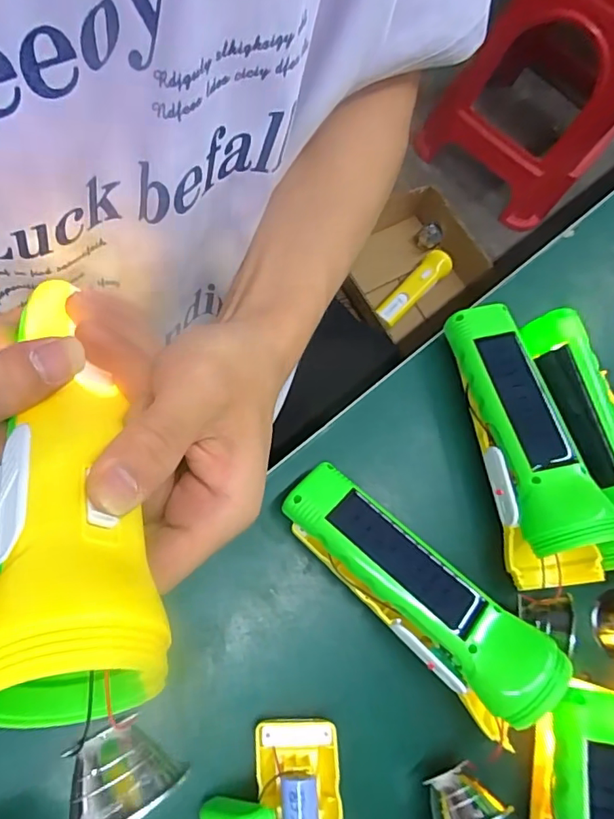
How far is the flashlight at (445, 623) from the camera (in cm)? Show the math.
Opposite edges: (312, 471), (545, 715)
Actual size ≈ 19.0 cm
Size in the image = √((545 − 312)² + (715 − 471)²) = 337 px
Focal length ≈ 510 px
Depth = focal length × actual size ÷ size in the image = 510 × 19.0 ÷ 337 = 28.8 cm
